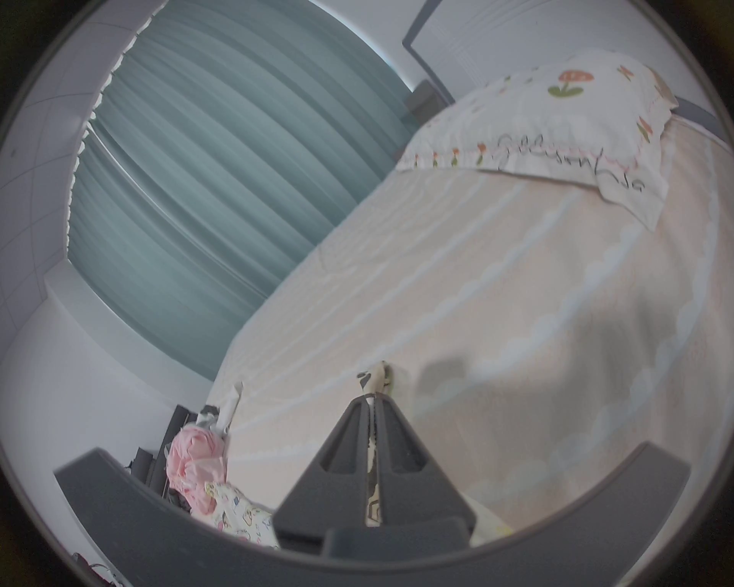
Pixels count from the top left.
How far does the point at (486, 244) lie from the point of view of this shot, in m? approx. 0.195 m
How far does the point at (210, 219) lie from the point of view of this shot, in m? approx. 1.053 m
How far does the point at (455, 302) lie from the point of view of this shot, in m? approx. 0.185 m
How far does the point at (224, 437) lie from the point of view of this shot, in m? approx. 0.385 m
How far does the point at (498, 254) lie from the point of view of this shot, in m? approx. 0.176 m
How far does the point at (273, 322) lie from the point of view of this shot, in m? approx. 0.672 m
